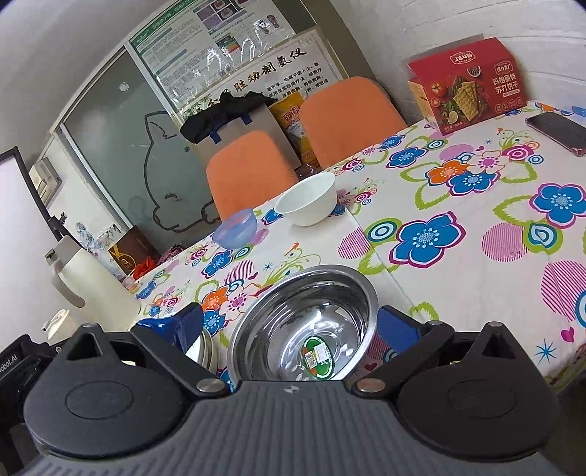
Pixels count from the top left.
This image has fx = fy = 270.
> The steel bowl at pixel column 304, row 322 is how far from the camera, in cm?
27.6 centimetres.
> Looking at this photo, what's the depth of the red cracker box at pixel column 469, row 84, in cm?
37.1 centimetres.
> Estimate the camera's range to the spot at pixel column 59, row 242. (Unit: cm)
43.7 centimetres.
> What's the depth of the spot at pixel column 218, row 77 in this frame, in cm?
125.5 centimetres.
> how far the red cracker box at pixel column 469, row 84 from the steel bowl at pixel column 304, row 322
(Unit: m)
0.501 metres.
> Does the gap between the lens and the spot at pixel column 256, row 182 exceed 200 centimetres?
Nope.
